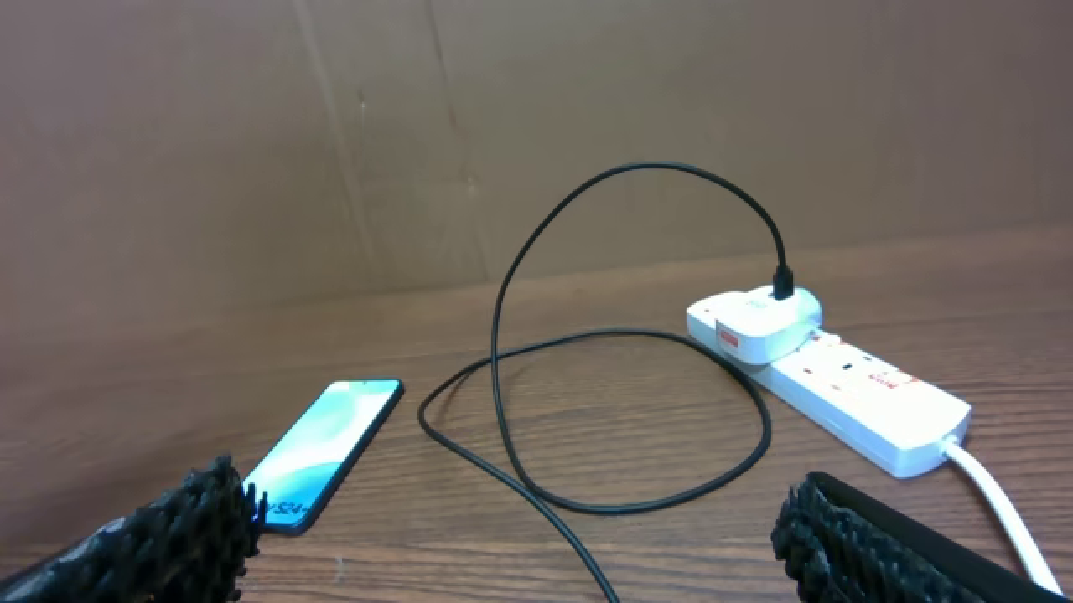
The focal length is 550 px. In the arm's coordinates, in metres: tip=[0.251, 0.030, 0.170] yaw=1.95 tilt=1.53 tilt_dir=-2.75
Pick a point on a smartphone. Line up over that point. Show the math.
Smartphone: pixel (327, 431)
Going straight down, the gripper lands: below the image
Offset right in the image ~ -0.194 m
Offset up in the image ~ 0.258 m
Image right, in the arm's axes = (cos(yaw), sin(yaw)) = (cos(1.95), sin(1.95)) = (-0.370, 0.929)
Image up, in the arm's axes = (-sin(yaw), cos(yaw)) = (-0.929, -0.370)
Move = offset right * image right + offset up * image up = -0.194 * (-0.370, 0.929) + 0.258 * (-0.929, -0.370) = (-0.168, -0.276) m
New position = tip + move = (0.251, 0.030) + (-0.168, -0.276) = (0.083, -0.246) m
Distance to move = sqrt((-0.168)**2 + (-0.276)**2) = 0.323 m
Lined up already (within 0.02 m)? 0.323 >= 0.02, so no
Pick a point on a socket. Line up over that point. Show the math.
Socket: pixel (872, 399)
Going straight down, the gripper lands: below the image
Offset right in the image ~ 0.176 m
Offset up in the image ~ 0.194 m
Image right, in the arm's axes = (cos(yaw), sin(yaw)) = (cos(1.95), sin(1.95)) = (-0.370, 0.929)
Image up, in the arm's axes = (-sin(yaw), cos(yaw)) = (-0.929, -0.370)
Move = offset right * image right + offset up * image up = 0.176 * (-0.370, 0.929) + 0.194 * (-0.929, -0.370) = (-0.245, 0.092) m
New position = tip + move = (0.251, 0.030) + (-0.245, 0.092) = (0.006, 0.122) m
Distance to move = sqrt((-0.245)**2 + 0.092**2) = 0.262 m
Lined up already (within 0.02 m)? 0.262 >= 0.02, so no
